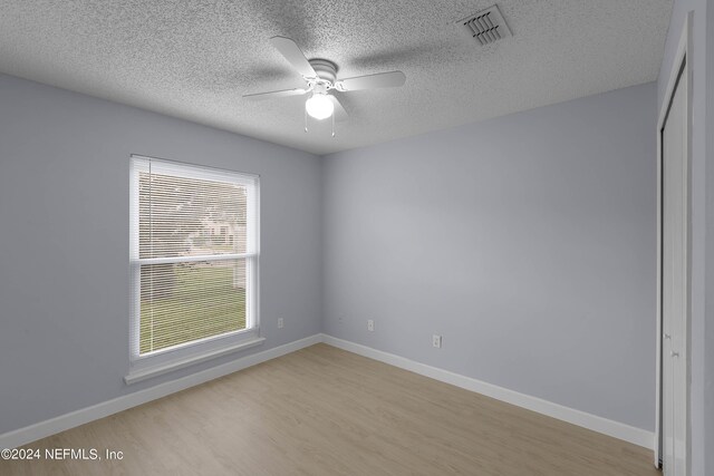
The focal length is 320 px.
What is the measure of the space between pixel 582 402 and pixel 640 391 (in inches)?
15.5

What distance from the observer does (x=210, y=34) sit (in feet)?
5.87

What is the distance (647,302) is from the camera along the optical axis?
7.57ft

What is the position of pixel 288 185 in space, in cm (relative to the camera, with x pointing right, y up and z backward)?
(-87, 67, -411)

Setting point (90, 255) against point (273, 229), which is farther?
point (273, 229)

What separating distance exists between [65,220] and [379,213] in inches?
114

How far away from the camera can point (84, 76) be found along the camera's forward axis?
7.46 feet

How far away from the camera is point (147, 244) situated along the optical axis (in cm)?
295

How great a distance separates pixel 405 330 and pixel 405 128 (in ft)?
7.23

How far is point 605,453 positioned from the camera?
2.24 metres

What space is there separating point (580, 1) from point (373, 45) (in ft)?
3.38

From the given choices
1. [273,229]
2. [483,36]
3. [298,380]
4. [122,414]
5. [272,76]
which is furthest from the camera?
[273,229]

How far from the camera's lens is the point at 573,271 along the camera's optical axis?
260 centimetres

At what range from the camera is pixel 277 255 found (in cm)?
400

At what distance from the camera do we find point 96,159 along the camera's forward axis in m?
2.63

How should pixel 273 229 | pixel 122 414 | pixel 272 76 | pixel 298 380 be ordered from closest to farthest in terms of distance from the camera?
pixel 272 76 → pixel 122 414 → pixel 298 380 → pixel 273 229

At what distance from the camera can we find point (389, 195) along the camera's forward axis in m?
3.80

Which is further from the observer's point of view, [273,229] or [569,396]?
[273,229]

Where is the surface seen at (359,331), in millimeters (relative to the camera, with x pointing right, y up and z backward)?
(35, -1189, -4102)

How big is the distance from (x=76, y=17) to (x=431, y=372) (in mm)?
3815

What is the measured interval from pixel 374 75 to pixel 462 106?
1.23 m

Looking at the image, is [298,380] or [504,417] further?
[298,380]

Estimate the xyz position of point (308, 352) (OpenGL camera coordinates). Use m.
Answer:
(-0.62, -1.46, -4.11)
